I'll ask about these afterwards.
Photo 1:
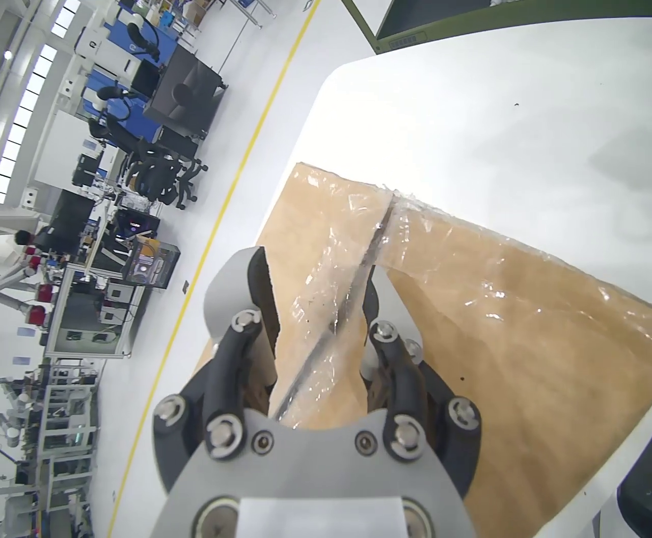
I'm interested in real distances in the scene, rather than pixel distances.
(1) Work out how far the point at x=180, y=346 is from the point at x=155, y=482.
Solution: 1.13 m.
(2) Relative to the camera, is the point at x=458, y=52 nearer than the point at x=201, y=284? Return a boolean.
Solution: True
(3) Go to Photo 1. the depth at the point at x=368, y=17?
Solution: 1.51 m.
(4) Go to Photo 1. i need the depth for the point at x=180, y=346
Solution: 2.09 m.
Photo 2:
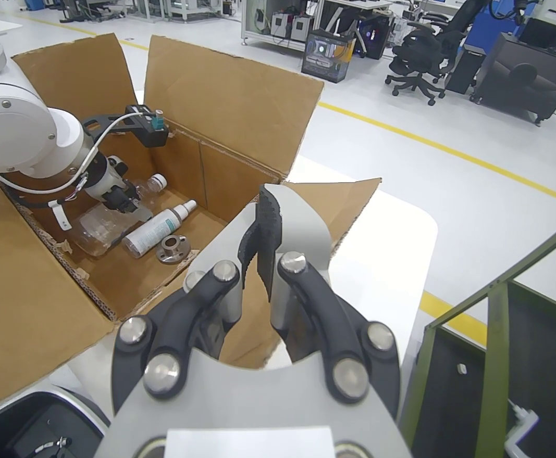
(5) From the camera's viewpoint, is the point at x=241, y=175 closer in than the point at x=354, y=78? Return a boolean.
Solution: True
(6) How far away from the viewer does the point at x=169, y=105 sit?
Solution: 0.37 m.
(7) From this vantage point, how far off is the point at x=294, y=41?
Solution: 2.89 m.
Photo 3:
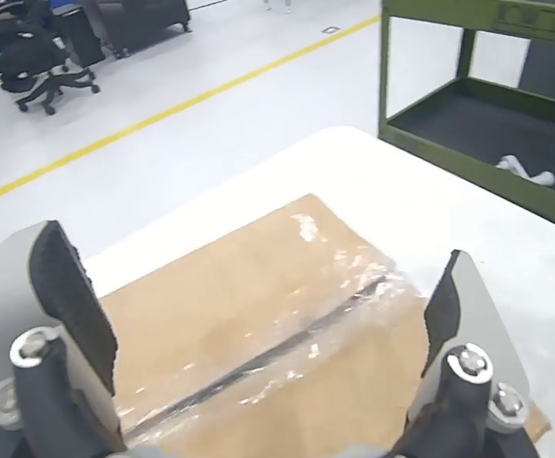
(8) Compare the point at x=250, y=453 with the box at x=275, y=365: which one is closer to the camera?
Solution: The point at x=250, y=453.
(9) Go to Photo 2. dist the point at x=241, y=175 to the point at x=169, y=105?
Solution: 0.17 m.
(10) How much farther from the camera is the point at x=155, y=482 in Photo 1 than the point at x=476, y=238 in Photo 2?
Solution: 0.46 m.
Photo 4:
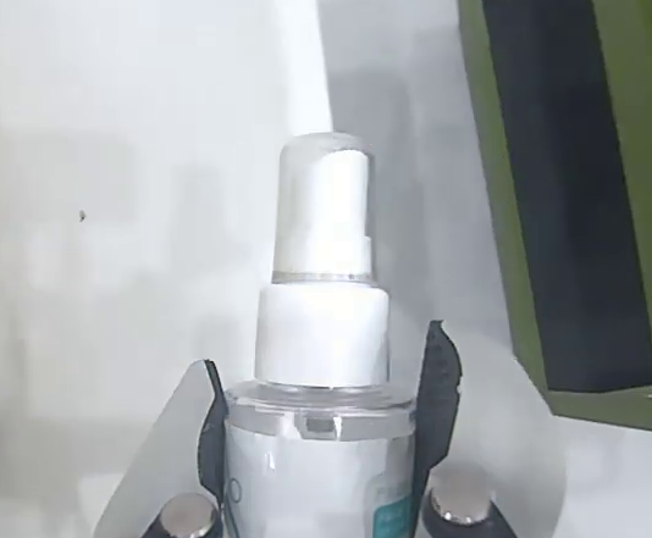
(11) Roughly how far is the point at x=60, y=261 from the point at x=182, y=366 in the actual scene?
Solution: 0.07 m.
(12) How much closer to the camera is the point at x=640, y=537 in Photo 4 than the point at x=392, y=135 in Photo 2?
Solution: 1.19 m.
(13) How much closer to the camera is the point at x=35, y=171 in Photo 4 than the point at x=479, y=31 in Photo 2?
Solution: 2.42 m.
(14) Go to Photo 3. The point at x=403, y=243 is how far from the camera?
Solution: 0.51 m.
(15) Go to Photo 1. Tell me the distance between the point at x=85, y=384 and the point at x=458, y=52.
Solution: 5.88 m.
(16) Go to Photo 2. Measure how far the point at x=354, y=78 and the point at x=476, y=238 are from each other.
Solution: 2.23 m.
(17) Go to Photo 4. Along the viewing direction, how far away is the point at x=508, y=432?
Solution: 0.10 m.
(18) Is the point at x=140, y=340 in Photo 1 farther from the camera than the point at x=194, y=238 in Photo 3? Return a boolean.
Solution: True
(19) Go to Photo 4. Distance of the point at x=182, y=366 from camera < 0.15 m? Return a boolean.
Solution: False
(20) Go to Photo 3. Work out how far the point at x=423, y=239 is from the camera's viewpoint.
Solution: 0.51 m.
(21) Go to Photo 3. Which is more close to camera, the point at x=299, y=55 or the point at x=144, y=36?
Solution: The point at x=299, y=55.
